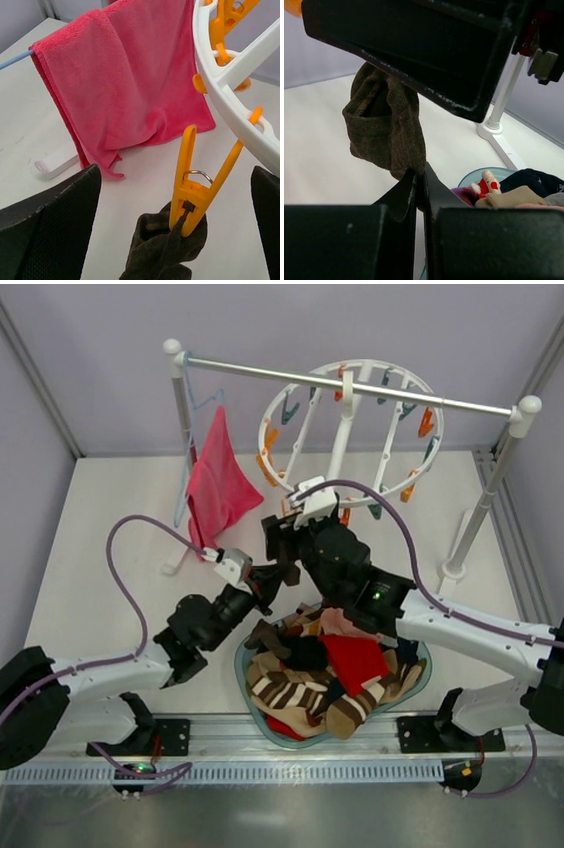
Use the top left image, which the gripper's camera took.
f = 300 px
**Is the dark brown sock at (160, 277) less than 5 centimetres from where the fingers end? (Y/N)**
N

